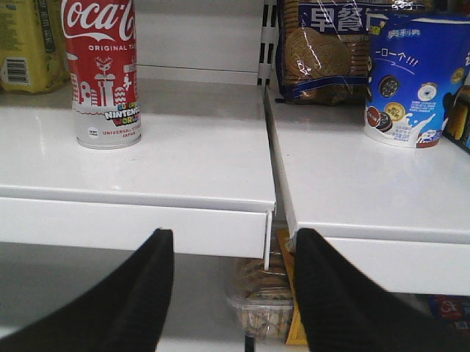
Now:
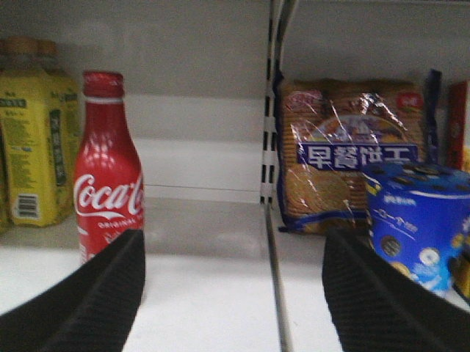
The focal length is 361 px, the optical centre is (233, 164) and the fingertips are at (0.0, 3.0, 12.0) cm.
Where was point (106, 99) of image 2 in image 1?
out of view
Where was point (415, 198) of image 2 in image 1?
[420, 27]
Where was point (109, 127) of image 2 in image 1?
out of view
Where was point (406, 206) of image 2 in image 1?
[410, 38]
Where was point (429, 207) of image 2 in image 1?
[434, 35]
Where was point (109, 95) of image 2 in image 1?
out of view
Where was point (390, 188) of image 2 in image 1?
[396, 19]
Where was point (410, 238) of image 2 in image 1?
[410, 74]
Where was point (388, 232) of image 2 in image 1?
[387, 73]
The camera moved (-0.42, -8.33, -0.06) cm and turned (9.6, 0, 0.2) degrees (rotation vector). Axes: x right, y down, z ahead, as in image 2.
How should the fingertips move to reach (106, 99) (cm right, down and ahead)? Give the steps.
Match in image 1: out of view, so can't triangulate
Depth by eye ≈ 26.1 cm
Right of the camera = (x - centre x) * depth / focal length = (106 - 233) * 26.1 / 361 = -9.2 cm
Down from the camera = (y - centre y) * depth / focal length = (99 - 164) * 26.1 / 361 = -4.7 cm
Offset = (right, down, depth) - fingertips = (-9.2, -4.7, 26.1) - (0.0, 3.0, 12.0) = (-9.2, -7.7, 14.1) cm
If I closed now, would that point be between the fingertips? no
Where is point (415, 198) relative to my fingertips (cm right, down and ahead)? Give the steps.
Match in image 1: (420, 27)
Lens distortion: small
Corrected for the turn = (420, 27) rotated by (-9.6, 0, -0.2) degrees = (411, 92)
Disparity in y = 92 - 198 = -106 px
Pixels from centre = 92 - 164 = -72 px
Depth = (focal length * move down - pixels from centre * move ahead) / disparity = (361 * (-8.33) - (-72) * (-0.06)) / (-106) = (-3007.13 - 4.32) / (-106) = -3011.45 / (-106) = 28.4 cm
Right of the camera = (x - centre x) * depth / focal length = (415 - 233) * 28.4 / 361 = 14.3 cm
Down from the camera = (y - centre y) * depth / focal length = (198 - 164) * 28.4 / 361 = 2.7 cm
Offset = (right, down, depth) - fingertips = (14.3, 2.7, 28.4) - (0.0, 3.0, 12.0) = (14.3, -0.3, 16.4) cm
If I closed now, would that point be between the fingertips? no
